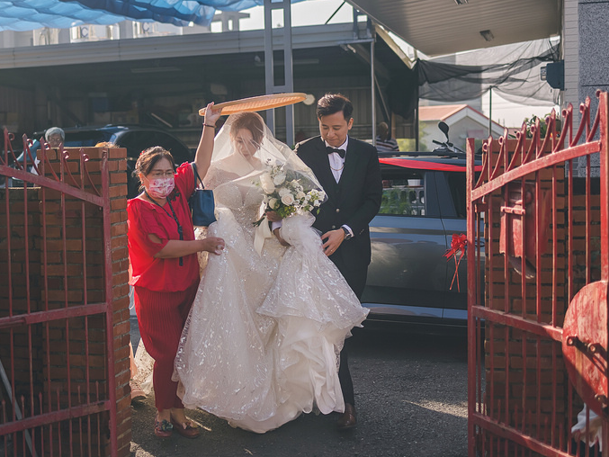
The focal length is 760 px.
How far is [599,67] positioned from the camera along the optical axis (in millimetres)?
6332

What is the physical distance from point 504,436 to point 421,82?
13.4m

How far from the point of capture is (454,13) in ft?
36.2

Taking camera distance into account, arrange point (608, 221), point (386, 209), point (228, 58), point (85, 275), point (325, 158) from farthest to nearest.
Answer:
point (228, 58), point (386, 209), point (325, 158), point (85, 275), point (608, 221)

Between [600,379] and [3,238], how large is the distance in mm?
3243

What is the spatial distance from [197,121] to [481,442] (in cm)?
1547

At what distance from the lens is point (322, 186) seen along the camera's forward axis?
5.10 m

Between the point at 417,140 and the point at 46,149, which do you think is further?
the point at 417,140

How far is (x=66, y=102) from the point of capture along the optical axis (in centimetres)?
1922

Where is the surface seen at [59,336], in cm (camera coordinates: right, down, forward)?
(-136, 60, 421)

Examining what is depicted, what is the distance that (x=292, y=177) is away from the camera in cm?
481

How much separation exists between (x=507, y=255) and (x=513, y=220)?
0.62ft

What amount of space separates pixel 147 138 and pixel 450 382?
27.7ft

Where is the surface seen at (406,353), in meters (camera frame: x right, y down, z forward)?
(0.91, 1.13, 6.76)

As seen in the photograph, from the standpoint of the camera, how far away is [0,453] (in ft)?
14.4

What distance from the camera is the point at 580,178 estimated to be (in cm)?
366

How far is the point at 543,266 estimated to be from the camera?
3623 mm

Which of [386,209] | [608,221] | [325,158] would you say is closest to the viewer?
[608,221]

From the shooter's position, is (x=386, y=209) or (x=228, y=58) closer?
(x=386, y=209)

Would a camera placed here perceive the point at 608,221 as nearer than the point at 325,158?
Yes

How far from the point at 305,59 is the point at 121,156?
12.1 m

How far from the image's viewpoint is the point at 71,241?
4.16 m

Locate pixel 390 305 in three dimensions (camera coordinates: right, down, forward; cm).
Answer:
(75, 66, 652)
